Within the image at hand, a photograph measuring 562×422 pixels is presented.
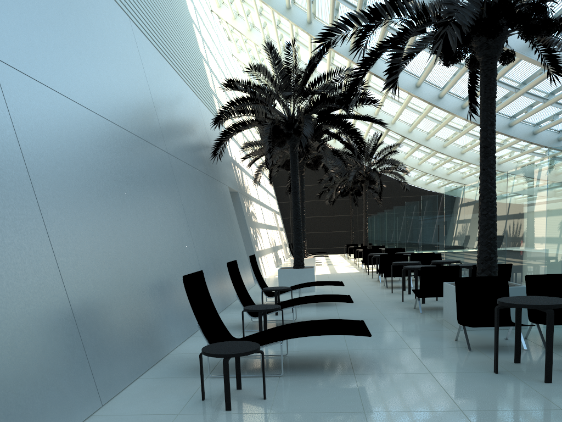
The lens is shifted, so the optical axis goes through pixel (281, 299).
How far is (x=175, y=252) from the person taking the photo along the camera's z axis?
8.03 metres

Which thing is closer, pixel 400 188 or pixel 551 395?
pixel 551 395

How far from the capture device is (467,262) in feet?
40.7

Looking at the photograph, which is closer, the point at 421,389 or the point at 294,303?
the point at 421,389

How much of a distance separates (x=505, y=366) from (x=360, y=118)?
9.47 meters

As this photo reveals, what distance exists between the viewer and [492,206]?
24.5 feet

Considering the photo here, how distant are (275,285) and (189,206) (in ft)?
19.7

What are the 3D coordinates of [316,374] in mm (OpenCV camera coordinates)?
(400, 825, 5320)

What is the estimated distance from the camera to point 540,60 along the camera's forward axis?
40.2 ft

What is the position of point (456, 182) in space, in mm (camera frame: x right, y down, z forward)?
(12166, -8139, 33197)

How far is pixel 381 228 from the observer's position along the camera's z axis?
26601mm

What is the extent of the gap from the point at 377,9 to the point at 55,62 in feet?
15.6

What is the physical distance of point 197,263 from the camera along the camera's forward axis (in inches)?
364

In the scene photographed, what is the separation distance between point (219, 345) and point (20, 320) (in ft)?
5.64

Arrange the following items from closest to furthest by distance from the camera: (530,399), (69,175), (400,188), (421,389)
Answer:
(530,399), (421,389), (69,175), (400,188)

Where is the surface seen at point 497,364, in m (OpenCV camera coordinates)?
(2.29, 0.67, 5.06)

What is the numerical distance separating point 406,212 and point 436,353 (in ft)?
42.9

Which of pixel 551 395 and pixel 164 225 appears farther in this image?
pixel 164 225

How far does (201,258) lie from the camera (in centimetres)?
963

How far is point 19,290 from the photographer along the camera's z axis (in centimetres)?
377

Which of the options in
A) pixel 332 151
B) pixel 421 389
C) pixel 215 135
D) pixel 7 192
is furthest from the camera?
pixel 332 151

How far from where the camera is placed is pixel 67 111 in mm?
5393

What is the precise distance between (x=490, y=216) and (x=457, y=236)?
532 centimetres
